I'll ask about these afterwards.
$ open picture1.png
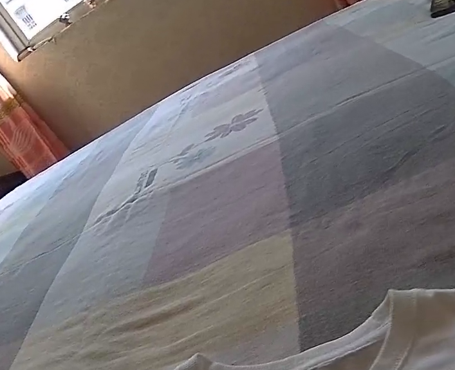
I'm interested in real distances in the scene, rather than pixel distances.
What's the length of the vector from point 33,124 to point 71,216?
Roughly 1.724 m
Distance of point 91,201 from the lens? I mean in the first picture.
Roughly 0.898 m
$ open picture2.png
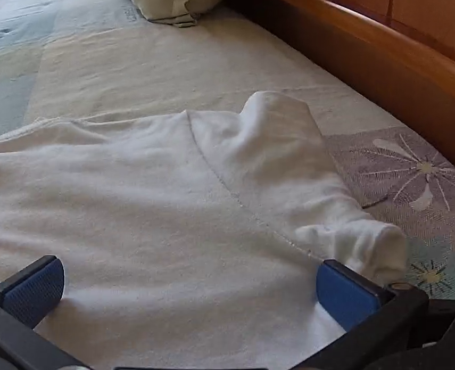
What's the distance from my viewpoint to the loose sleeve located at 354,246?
Roughly 0.133 m
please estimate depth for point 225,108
Roughly 0.332 m
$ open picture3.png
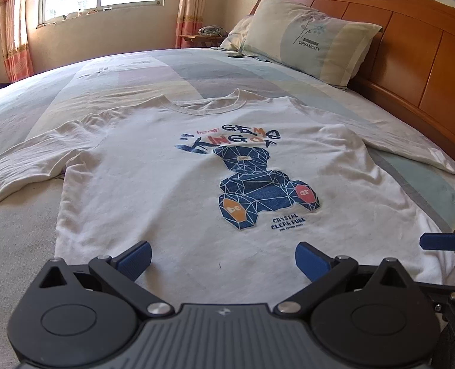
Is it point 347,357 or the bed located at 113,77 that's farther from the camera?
The bed located at 113,77
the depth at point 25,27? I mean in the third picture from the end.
Roughly 2.421 m
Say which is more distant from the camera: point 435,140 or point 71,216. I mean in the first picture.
Point 71,216
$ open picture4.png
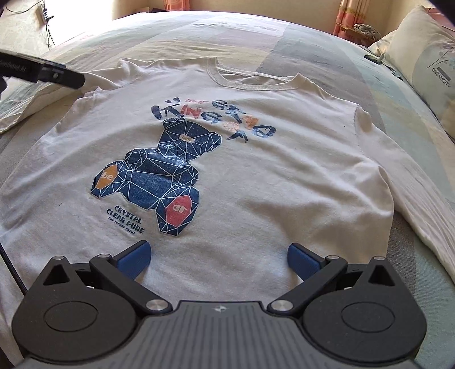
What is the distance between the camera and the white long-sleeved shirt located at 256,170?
Roughly 0.186 m
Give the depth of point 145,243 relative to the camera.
Roughly 0.131 m
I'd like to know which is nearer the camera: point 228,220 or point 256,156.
Point 228,220
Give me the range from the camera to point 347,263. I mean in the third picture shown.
Roughly 0.087 m
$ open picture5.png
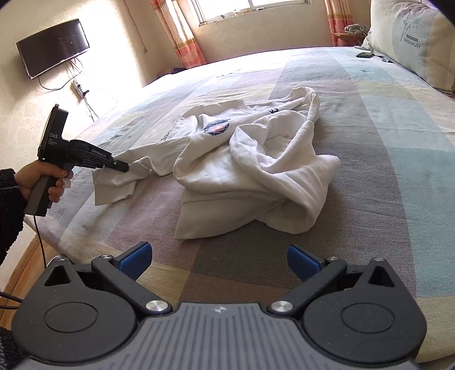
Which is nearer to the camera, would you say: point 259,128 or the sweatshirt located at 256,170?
The sweatshirt located at 256,170
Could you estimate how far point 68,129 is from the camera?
Roughly 1.504 m
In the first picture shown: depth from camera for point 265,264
Roughly 0.426 m
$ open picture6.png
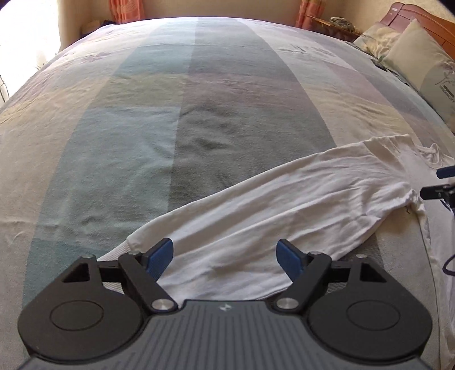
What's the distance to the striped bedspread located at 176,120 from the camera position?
Roughly 0.292 m
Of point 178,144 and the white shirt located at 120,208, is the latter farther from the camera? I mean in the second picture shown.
No
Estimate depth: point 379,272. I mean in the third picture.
Roughly 0.069 m
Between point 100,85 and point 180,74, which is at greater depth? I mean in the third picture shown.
Point 180,74
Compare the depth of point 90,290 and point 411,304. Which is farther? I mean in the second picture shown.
Point 90,290
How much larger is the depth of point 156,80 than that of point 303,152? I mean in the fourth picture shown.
Roughly 0.093 m
